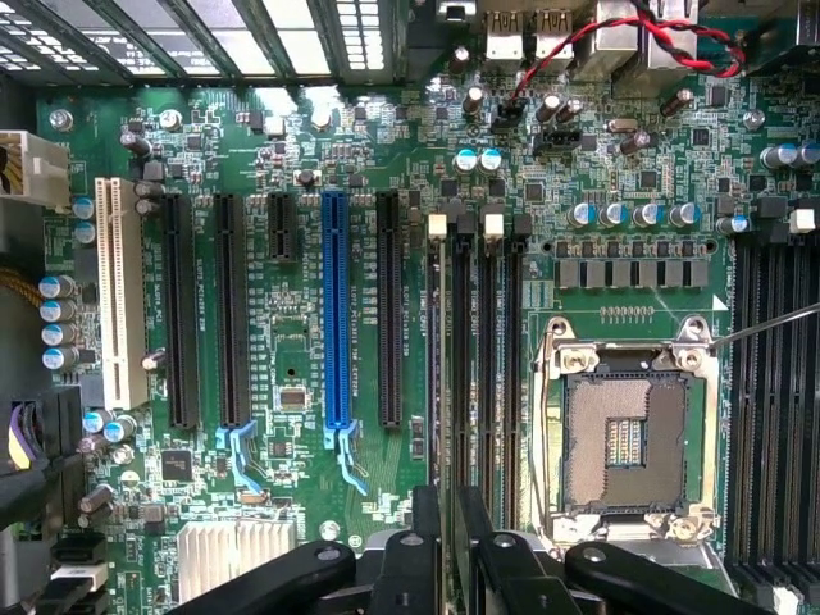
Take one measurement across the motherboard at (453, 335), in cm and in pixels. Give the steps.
Real size ≈ 27.1 cm
Edge pixels: (46, 351), (731, 325)
Size in the image = √((731 − 46)² + (351 − 325)²) = 685 px
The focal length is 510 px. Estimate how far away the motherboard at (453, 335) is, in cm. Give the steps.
Depth = focal length × real size / size in the image = 510 × 27.1 / 685 = 20.2 cm
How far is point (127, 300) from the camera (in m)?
0.187
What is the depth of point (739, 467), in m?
0.204
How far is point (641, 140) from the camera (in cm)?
18.7
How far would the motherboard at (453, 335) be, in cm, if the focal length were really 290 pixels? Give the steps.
Depth = focal length × real size / size in the image = 290 × 27.1 / 685 = 11.5 cm
